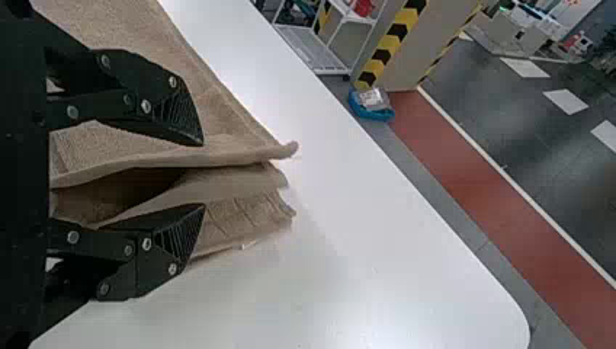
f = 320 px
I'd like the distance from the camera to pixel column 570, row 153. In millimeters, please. 3766mm
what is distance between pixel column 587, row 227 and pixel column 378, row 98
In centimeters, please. 214.1cm
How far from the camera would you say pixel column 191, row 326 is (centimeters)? 22.5cm
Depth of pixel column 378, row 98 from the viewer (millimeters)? 2132mm
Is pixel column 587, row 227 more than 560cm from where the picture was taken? No
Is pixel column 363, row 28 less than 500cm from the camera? Yes
